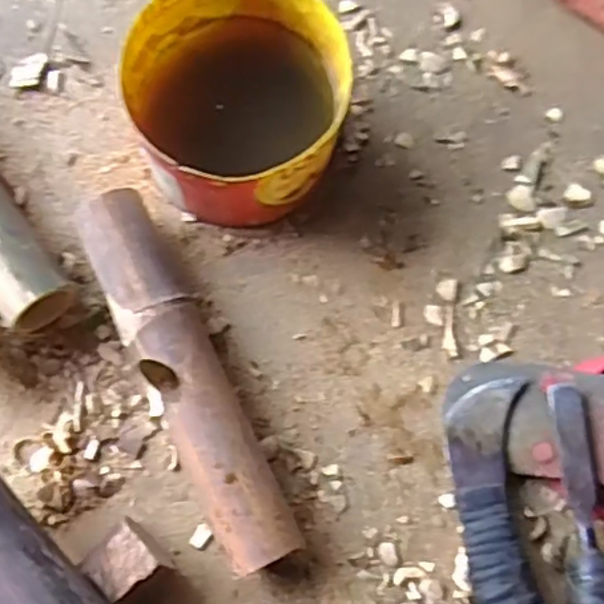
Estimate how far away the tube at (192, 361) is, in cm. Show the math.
Edge pixels: (102, 193), (270, 565)
True span: about 28.9 cm
Span in the image = sqrt((270 - 102)^2 + (565 - 193)^2) = 408 px
Focal length: about 750 px
Depth = focal length * true span / span in the image = 750 * 28.9 / 408 = 53.1 cm
